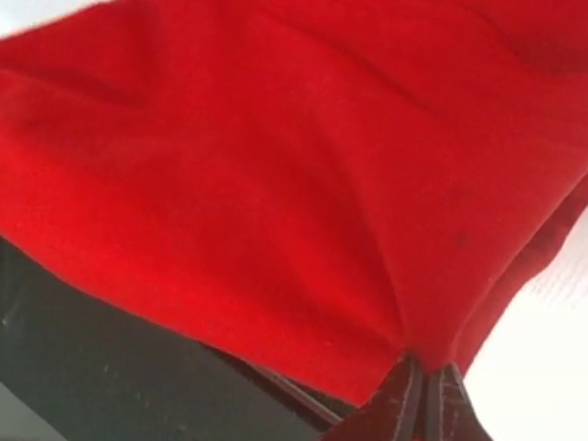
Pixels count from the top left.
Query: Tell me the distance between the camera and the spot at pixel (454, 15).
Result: approximately 0.234 metres
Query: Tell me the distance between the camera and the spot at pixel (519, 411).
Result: approximately 0.324 metres
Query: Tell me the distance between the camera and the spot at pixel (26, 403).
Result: approximately 0.455 metres
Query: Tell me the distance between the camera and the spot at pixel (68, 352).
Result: approximately 0.433 metres
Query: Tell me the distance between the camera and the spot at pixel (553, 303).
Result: approximately 0.305 metres
